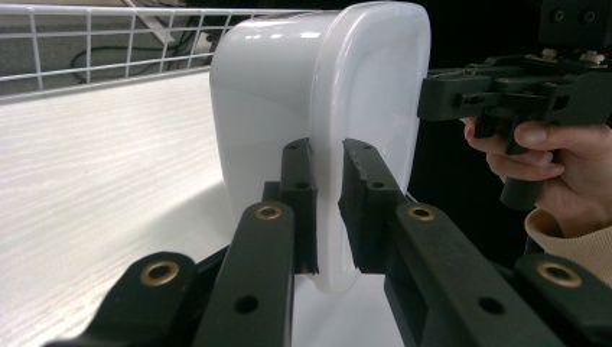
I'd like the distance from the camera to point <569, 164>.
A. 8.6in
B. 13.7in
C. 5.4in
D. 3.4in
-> A.
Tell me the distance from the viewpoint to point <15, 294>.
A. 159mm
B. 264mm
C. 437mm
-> B.
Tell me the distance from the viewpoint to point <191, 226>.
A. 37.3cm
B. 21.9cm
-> A.
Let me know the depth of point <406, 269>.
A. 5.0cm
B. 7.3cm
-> B.
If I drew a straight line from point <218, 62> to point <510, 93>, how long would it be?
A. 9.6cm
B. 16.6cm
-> B.
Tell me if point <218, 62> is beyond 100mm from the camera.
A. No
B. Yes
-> B.
